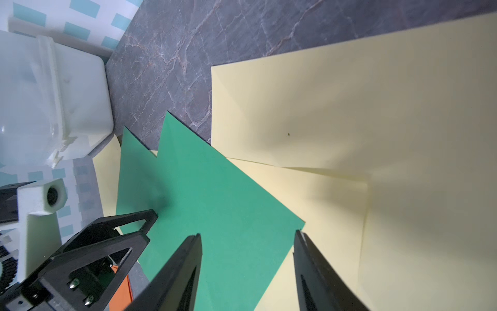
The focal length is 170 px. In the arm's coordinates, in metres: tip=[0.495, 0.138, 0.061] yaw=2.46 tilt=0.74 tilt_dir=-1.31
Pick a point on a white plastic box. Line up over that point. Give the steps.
White plastic box: pixel (56, 112)
Going straight down, the gripper lands at: (283, 218)
Error right in the image ≈ -0.333 m
Error up in the image ≈ 0.093 m
Image right, in the arm's axes = (cos(yaw), sin(yaw)) = (cos(2.46), sin(2.46)) = (-0.777, 0.630)
Image up, in the arm's axes = (-sin(yaw), cos(yaw)) = (-0.630, -0.777)
Move = error right * image right + error up * image up = -0.333 * (-0.777, 0.630) + 0.093 * (-0.630, -0.777) = (0.200, -0.282) m
New position = tip + move = (0.495, 0.138) + (0.200, -0.282) = (0.695, -0.144) m
Distance to move = sqrt(0.200^2 + (-0.282)^2) = 0.346 m
Lined up before the move (within 0.02 m)? 0.346 >= 0.02, so no
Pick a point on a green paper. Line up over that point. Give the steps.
Green paper: pixel (204, 198)
Going straight down, the gripper lands at: (283, 218)
Error right in the image ≈ -0.091 m
Error up in the image ≈ -0.002 m
Image right, in the arm's axes = (cos(yaw), sin(yaw)) = (cos(2.46), sin(2.46)) = (-0.777, 0.630)
Image up, in the arm's axes = (-sin(yaw), cos(yaw)) = (-0.630, -0.777)
Move = error right * image right + error up * image up = -0.091 * (-0.777, 0.630) + (-0.002) * (-0.630, -0.777) = (0.072, -0.056) m
New position = tip + move = (0.495, 0.138) + (0.072, -0.056) = (0.567, 0.082) m
Distance to move = sqrt(0.072^2 + (-0.056)^2) = 0.091 m
Lined up before the move (within 0.02 m)? 0.091 >= 0.02, so no
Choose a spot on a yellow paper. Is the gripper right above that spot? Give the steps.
Yellow paper: pixel (378, 109)
Going straight down, the gripper lands at: (283, 218)
Error right in the image ≈ 0.055 m
Error up in the image ≈ 0.072 m
Image right, in the arm's axes = (cos(yaw), sin(yaw)) = (cos(2.46), sin(2.46)) = (-0.777, 0.630)
Image up, in the arm's axes = (-sin(yaw), cos(yaw)) = (-0.630, -0.777)
Move = error right * image right + error up * image up = 0.055 * (-0.777, 0.630) + 0.072 * (-0.630, -0.777) = (-0.088, -0.021) m
New position = tip + move = (0.495, 0.138) + (-0.088, -0.021) = (0.407, 0.117) m
Distance to move = sqrt((-0.088)^2 + (-0.021)^2) = 0.090 m
Lined up (within 0.02 m)? 0.090 >= 0.02, so no
